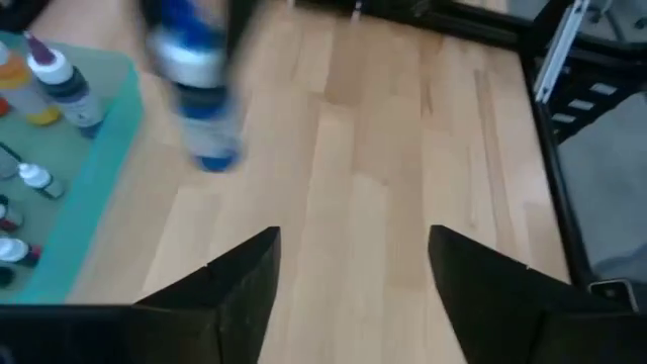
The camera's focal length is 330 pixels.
Distance and direction, both horizontal and vertical, from the gripper's aim to the blue bottle at [187, 43]? Use a full sentence.
Answer: For the TCP to aim directly at the blue bottle at [187, 43], the required in-plane correction is 7.0 centimetres left and 6.5 centimetres up.
Does the tiny bottle at [64, 82] lie on the left-hand or right-hand side of the gripper? Use a full sentence.
Answer: The side of the gripper that the tiny bottle at [64, 82] is on is the left.
Please estimate how far the blue bottle at [187, 43] lies ahead of the gripper tips along its pointing axis. Use a full sentence.
Answer: Counting only the direction the gripper points, the blue bottle at [187, 43] is ahead of the jaw tips by 5.6 centimetres.
Estimate the vertical offset, in the gripper's frame, from the end-effector axis to the tiny bottle at [64, 82]. Use a full sentence.
Answer: In the eye-in-hand camera, the up/down gap between the gripper's aim and the tiny bottle at [64, 82] is 4.3 centimetres up.
